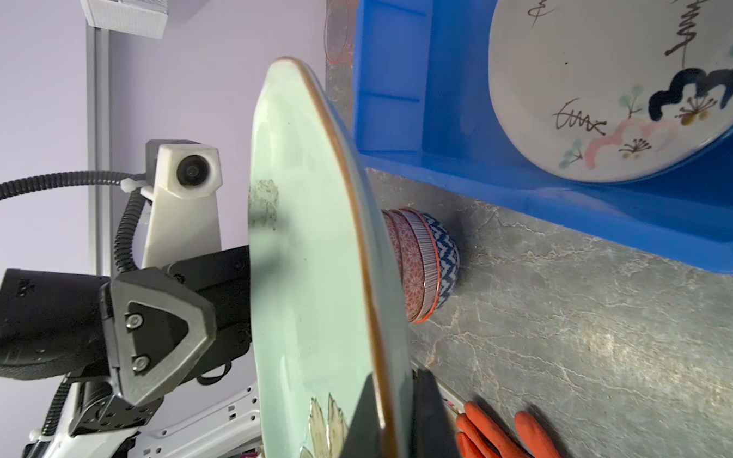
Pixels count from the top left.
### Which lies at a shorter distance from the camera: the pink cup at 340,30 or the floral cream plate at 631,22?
The floral cream plate

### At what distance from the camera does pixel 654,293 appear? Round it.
0.24 m

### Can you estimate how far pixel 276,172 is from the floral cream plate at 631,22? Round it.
0.23 m

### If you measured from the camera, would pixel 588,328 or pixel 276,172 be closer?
Pixel 276,172

